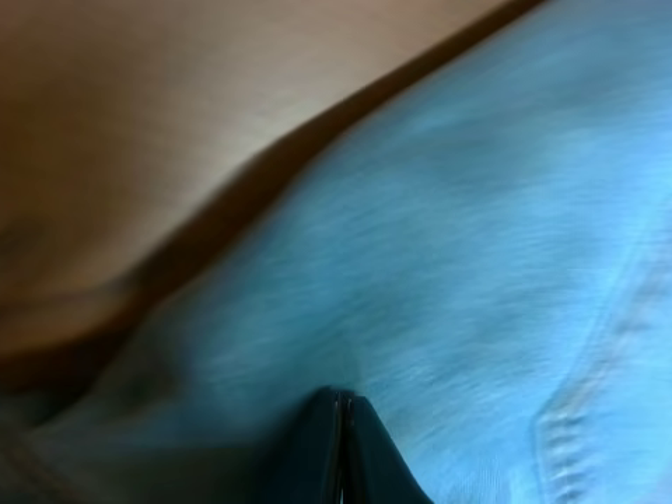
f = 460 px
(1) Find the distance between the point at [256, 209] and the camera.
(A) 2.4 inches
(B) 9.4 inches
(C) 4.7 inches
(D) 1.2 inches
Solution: C
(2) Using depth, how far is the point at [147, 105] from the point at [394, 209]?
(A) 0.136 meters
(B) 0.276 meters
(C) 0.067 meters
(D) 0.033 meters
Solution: C
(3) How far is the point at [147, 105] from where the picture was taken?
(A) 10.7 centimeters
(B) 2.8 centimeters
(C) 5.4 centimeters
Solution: A
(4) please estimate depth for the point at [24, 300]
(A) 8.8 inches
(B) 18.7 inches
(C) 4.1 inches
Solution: C
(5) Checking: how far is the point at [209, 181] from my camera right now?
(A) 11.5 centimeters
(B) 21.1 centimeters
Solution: A
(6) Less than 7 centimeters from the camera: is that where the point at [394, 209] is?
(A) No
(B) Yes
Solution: A
